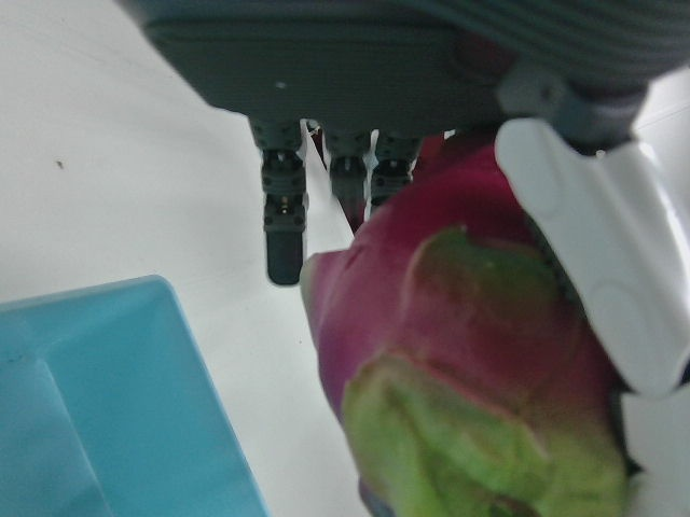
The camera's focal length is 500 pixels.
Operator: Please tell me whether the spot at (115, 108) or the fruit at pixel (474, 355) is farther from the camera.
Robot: spot at (115, 108)
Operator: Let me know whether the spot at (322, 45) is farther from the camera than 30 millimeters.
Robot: Yes.
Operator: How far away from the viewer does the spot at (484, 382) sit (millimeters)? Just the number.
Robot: 80
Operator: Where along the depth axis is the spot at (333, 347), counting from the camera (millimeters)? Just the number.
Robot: 101
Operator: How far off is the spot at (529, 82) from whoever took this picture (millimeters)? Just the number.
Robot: 74
